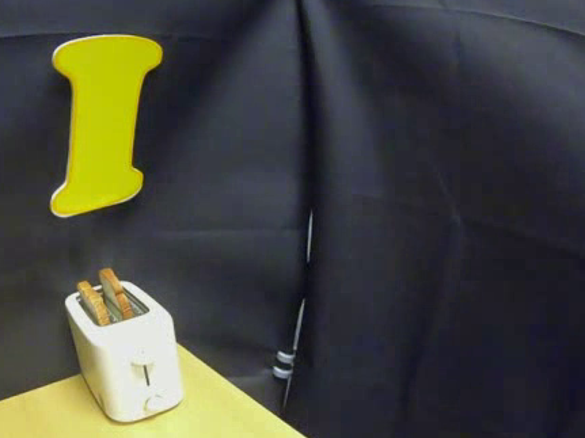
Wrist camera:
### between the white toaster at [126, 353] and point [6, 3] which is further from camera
white toaster at [126, 353]

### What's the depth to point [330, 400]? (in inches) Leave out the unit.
29.7

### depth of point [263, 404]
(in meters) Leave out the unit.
0.864

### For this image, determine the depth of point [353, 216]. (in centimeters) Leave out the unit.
71.7

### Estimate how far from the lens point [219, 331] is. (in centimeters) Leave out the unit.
81.0

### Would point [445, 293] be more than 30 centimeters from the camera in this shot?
Yes

